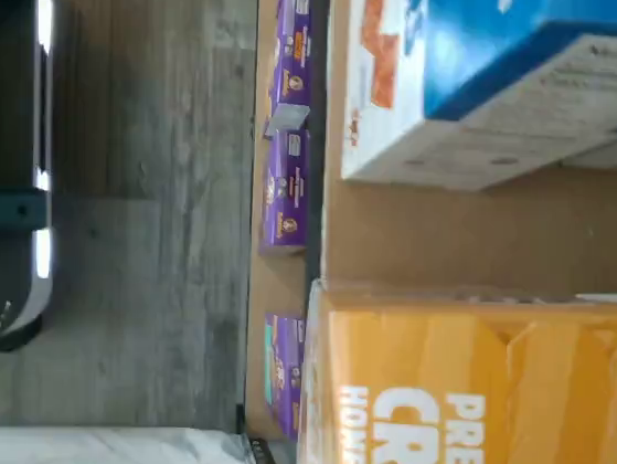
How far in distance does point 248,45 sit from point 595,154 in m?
0.827

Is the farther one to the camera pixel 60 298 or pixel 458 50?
pixel 60 298

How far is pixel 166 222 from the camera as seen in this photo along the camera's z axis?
3.393 feet

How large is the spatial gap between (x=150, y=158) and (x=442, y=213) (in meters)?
0.769

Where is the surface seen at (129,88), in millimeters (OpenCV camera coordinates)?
(-274, -219, 1042)

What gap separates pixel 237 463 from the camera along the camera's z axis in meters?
0.933

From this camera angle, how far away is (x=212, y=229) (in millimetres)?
1044

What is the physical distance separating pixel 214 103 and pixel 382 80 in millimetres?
830

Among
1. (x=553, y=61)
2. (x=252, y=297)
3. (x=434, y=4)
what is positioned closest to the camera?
(x=553, y=61)

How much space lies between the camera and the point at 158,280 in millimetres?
1026

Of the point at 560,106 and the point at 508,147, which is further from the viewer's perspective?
the point at 508,147

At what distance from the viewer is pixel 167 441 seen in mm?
951

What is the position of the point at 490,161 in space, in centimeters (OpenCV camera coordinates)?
(7.3, -2.8, 26.7)

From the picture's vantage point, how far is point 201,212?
104.4cm

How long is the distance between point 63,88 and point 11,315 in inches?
18.20

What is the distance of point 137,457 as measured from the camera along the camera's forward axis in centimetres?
94.0

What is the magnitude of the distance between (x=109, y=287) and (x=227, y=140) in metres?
0.289

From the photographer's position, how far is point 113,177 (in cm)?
102.8

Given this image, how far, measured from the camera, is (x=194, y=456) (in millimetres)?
937

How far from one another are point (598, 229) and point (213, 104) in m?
0.793

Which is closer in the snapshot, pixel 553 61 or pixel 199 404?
pixel 553 61

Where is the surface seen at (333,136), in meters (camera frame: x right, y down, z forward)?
(0.013, -0.049, 0.342)

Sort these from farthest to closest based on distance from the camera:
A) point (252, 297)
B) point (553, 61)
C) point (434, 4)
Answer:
1. point (252, 297)
2. point (434, 4)
3. point (553, 61)
